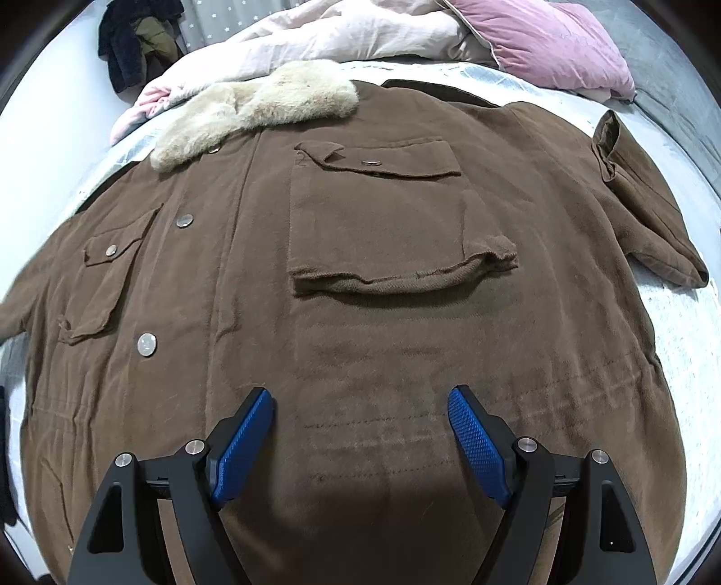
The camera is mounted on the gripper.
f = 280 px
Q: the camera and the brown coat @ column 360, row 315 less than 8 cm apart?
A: nope
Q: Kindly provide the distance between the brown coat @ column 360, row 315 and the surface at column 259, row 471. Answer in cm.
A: 8.3 cm
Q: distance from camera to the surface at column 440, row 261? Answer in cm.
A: 13.0 cm
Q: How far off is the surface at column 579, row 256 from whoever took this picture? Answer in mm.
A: 126 mm
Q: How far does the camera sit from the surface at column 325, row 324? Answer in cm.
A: 12.5 cm
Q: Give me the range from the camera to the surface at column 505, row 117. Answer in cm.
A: 19.3 cm
